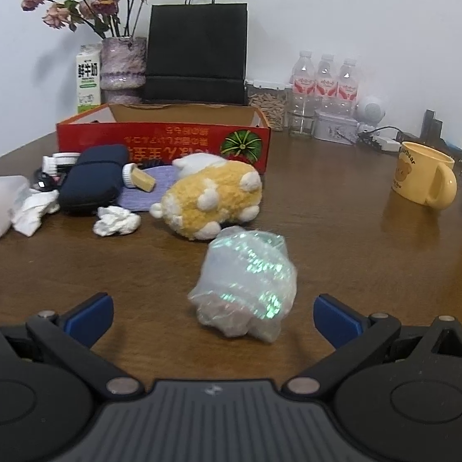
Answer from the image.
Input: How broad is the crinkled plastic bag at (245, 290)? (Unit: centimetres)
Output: Approximately 5.6 centimetres.
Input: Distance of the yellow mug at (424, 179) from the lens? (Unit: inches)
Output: Approximately 14.9 inches.
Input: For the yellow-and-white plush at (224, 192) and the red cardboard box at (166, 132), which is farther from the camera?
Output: The red cardboard box.
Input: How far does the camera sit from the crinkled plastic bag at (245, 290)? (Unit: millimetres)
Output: Approximately 160 millimetres.
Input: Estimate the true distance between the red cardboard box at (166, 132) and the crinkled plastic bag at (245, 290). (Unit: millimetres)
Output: Approximately 319 millimetres.
